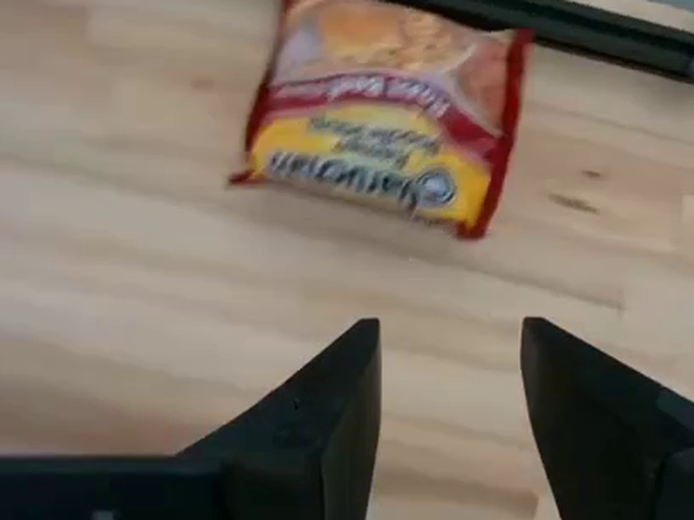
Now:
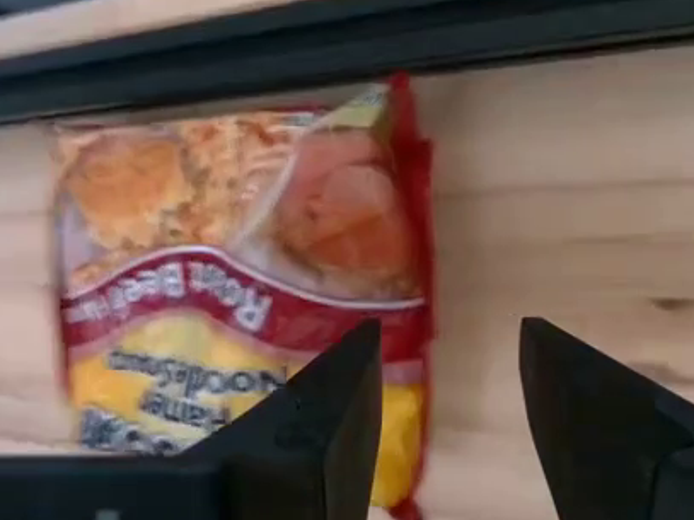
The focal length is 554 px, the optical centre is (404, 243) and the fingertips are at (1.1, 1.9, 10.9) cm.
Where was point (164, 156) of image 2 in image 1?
[388, 20]
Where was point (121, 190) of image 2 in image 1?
[352, 28]
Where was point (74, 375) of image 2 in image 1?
[265, 131]
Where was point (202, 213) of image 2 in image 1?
[405, 56]
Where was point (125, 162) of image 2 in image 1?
[362, 14]
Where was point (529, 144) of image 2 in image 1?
[553, 86]
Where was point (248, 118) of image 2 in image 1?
[442, 19]
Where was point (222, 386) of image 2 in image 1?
[409, 142]
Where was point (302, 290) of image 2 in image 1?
[467, 104]
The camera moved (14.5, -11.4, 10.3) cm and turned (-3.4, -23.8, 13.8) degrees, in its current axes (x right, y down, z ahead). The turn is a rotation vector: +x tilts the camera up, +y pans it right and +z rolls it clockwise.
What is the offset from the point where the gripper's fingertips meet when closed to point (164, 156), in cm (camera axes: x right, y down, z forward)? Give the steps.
Match in image 1: (388, 20)
Lens distortion: small
With the camera's turn undone = (388, 20) rotated by (3.4, 23.8, -13.8) degrees = (565, -51)
Shift in x = 565 - 164 = 401 px
Pixels from centre = 565 - 404 = 161 px
Depth = (focal length · move right - pixels from centre · move ahead) / shift = (554 · 14.5 - 161 · 10.3) / 401 = (8033 - 1658.3) / 401 = 6374.7 / 401 = 15.9 cm
Right of the camera = (x - centre x) · depth / focal length = (164 - 404) · 15.9 / 554 = -6.9 cm
Down from the camera = (y - centre y) · depth / focal length = (156 - 243) · 15.9 / 554 = -2.5 cm
Offset = (right, down, depth) - fingertips = (-6.9, -2.5, 15.9) - (1.1, 1.9, 10.9) = (-8.0, -4.4, 5.0) cm
If I closed now, would that point be between the fingertips? no
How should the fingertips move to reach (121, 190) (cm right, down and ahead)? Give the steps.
Match in image 1: (352, 28)
Lens distortion: small
With the camera's turn undone = (352, 28) rotated by (3.4, 23.8, -13.8) degrees = (529, -27)
Shift in x = 529 - 121 = 408 px
Pixels from centre = 529 - 404 = 125 px
Depth = (focal length · move right - pixels from centre · move ahead) / shift = (554 · 14.5 - 125 · 10.3) / 408 = (8033 - 1287.5) / 408 = 6745.5 / 408 = 16.5 cm
Right of the camera = (x - centre x) · depth / focal length = (121 - 404) · 16.5 / 554 = -8.4 cm
Down from the camera = (y - centre y) · depth / focal length = (190 - 243) · 16.5 / 554 = -1.6 cm
Offset = (right, down, depth) - fingertips = (-8.4, -1.6, 16.5) - (1.1, 1.9, 10.9) = (-9.5, -3.5, 5.6) cm
If I closed now, would that point be between the fingertips? no
